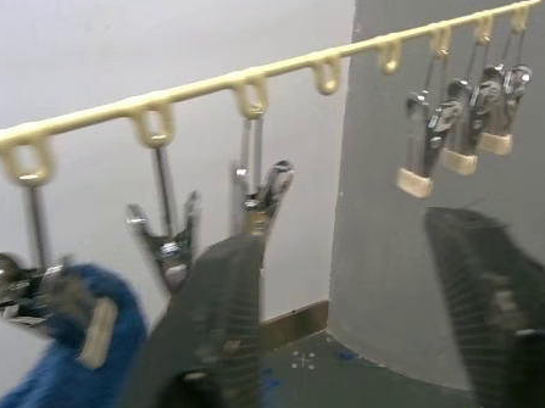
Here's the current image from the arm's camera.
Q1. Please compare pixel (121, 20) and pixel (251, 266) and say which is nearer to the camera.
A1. pixel (251, 266)

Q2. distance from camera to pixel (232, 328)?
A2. around 7 cm

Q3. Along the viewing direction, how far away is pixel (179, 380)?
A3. around 7 cm

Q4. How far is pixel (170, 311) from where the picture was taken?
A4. around 8 cm

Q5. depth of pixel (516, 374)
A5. around 7 cm

